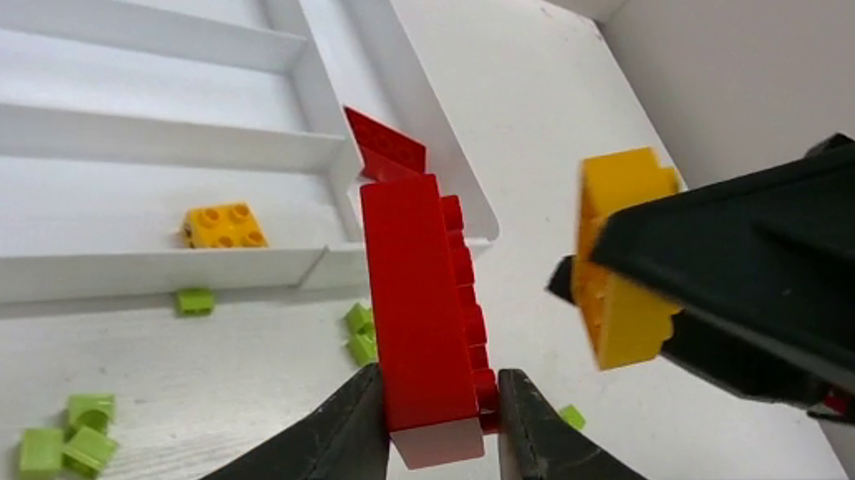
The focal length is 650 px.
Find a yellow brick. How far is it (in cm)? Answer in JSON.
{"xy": [227, 225], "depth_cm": 32.3}
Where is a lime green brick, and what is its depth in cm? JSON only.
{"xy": [86, 409], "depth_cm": 25.3}
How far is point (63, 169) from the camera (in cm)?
30.7
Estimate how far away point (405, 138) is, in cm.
43.8
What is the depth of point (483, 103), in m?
0.57
